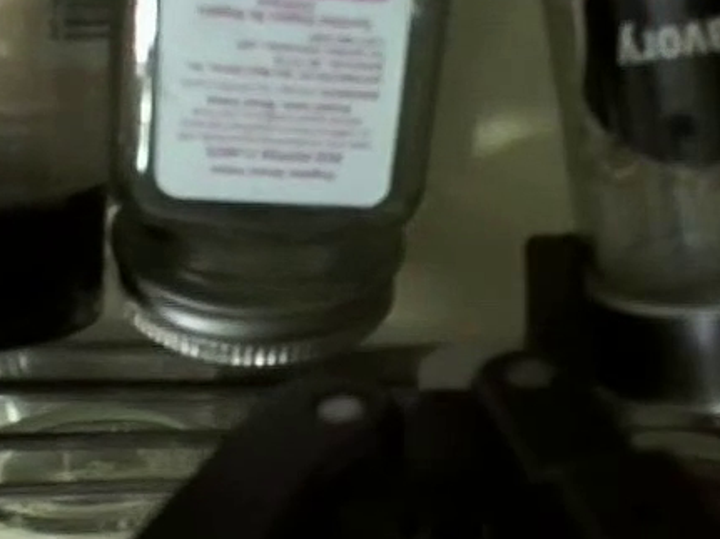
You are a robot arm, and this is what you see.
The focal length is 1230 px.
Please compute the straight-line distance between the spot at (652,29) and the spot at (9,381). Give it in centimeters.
Close to 12.3cm.
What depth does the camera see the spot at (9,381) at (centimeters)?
That's 20.9cm.
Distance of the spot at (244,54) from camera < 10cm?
No.
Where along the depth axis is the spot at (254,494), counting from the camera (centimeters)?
It's about 10.7cm away.
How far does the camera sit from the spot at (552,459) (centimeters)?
I'd say 10.4cm.
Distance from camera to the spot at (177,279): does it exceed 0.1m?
Yes.
